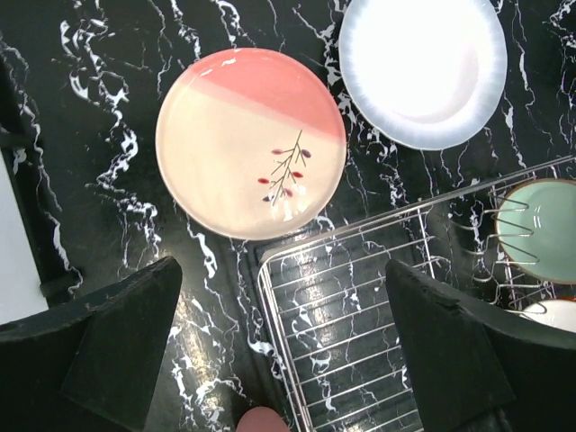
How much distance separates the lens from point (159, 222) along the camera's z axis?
0.385m

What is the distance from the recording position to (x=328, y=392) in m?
0.438

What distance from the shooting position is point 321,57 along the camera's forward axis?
0.409m

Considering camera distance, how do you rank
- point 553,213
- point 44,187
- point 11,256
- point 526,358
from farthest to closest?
point 553,213 → point 44,187 → point 11,256 → point 526,358

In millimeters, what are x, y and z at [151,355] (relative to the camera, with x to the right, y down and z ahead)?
(-46, 45, 116)

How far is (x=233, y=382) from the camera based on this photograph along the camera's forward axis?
16.26 inches

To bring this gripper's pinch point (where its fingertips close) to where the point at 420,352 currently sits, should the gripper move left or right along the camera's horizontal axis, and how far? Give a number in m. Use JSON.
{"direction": "right", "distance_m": 0.044}

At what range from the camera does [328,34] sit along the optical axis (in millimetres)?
409

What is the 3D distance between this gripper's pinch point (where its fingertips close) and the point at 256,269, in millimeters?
266

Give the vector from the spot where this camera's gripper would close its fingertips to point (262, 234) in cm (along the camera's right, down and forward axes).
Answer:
(-2.8, -0.2, 24.7)

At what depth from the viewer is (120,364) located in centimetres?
9.3

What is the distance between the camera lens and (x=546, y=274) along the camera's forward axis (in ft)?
1.304

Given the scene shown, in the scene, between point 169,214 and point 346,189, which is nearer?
point 169,214

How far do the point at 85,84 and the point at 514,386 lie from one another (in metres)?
0.427

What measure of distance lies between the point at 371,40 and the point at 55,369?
16.65 inches

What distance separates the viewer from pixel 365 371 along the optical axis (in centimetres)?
44.6

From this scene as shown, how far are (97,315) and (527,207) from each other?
42.1 cm

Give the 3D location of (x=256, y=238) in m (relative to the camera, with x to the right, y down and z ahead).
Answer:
(-0.036, 0.022, 0.393)

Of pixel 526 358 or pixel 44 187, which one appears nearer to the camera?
pixel 526 358

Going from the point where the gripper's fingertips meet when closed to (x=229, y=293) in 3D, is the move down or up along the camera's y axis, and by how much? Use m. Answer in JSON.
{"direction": "down", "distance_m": 0.067}

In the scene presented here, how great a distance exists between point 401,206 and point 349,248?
0.284 feet

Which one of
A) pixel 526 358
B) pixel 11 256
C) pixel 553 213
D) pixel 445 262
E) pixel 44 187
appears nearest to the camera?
pixel 526 358

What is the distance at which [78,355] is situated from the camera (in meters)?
0.074

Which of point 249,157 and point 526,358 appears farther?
point 249,157

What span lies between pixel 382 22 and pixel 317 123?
5.35 inches

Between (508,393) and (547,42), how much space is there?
1.878 ft

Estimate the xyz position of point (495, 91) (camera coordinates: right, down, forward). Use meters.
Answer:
(0.246, -0.153, 0.415)
